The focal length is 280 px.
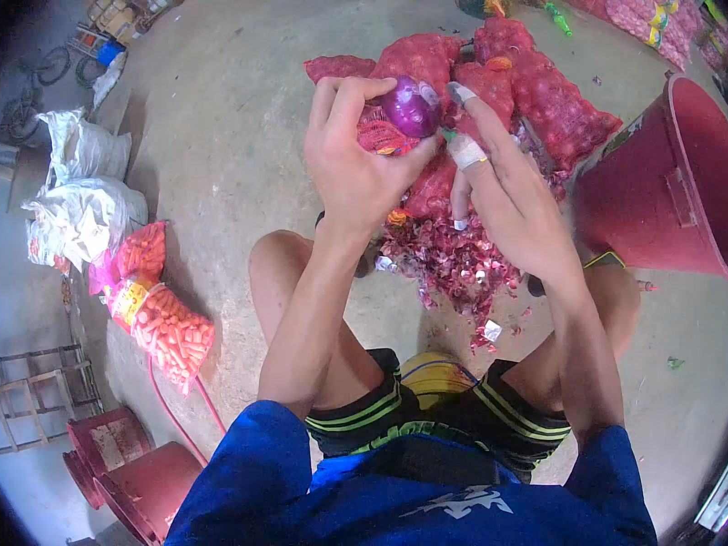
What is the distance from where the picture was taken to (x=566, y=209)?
711 mm

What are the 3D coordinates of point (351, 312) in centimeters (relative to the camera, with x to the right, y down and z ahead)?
(-3.8, 11.9, 84.6)

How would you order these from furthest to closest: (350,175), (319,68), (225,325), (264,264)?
1. (225,325)
2. (319,68)
3. (264,264)
4. (350,175)

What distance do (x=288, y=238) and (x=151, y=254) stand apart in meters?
0.915

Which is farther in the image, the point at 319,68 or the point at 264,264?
the point at 319,68

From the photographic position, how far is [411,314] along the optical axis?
81.2cm

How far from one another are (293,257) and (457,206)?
21.6 centimetres

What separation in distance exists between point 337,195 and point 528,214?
151 millimetres

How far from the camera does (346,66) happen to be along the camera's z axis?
69.5 cm

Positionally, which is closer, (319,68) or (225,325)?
(319,68)

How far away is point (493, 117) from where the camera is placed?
17.6 cm

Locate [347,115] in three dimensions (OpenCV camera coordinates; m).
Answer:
(-0.012, -0.109, 0.172)

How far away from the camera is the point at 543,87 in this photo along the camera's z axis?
55.8 centimetres

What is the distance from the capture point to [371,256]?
82.3 centimetres

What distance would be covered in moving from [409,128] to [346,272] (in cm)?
14.2

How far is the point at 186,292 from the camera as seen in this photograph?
39.60 inches

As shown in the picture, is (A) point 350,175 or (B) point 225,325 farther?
(B) point 225,325

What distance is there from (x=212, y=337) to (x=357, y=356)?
789mm

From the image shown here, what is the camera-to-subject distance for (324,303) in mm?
273

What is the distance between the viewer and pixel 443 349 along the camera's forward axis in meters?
0.787

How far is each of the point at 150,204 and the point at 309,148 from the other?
1354mm

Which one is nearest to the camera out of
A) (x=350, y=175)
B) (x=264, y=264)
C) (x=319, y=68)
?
(x=350, y=175)

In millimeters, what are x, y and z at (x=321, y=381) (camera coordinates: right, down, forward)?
(-52, 129, 315)
